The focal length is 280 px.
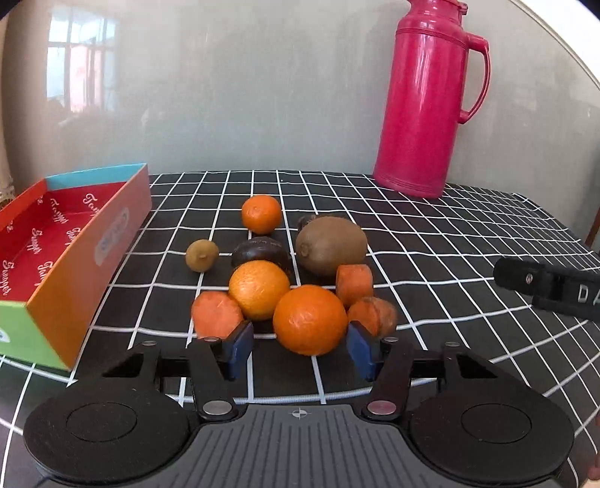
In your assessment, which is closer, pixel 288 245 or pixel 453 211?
pixel 288 245

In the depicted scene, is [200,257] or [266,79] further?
[266,79]

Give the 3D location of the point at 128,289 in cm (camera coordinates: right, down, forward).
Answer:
(-13.6, 2.5, 19.2)

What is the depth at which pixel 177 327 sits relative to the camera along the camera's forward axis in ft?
0.563

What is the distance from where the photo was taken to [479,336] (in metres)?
0.184

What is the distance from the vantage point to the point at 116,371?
0.234 ft

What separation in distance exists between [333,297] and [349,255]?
0.064 meters

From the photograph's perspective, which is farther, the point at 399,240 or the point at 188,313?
the point at 399,240

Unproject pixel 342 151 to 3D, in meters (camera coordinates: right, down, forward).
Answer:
(0.080, -0.200, 0.493)

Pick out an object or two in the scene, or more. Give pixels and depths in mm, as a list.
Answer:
- open red-lined cardboard box (75, 255): 139 mm
- brown kiwi (331, 246): 212 mm
- black checked tablecloth (431, 263): 267 mm
- small green-brown fruit (201, 255): 209 mm
- big orange (309, 319): 146 mm
- tall pink thermos (428, 98): 350 mm

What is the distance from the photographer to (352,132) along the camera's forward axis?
47.5 centimetres

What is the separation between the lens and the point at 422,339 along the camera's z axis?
0.182 meters

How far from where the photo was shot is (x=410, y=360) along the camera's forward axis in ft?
0.273

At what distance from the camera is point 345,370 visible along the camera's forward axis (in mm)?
159

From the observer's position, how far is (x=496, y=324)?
196 mm

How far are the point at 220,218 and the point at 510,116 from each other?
0.696 metres

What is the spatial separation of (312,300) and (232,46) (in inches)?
17.54

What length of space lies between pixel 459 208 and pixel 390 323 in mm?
351
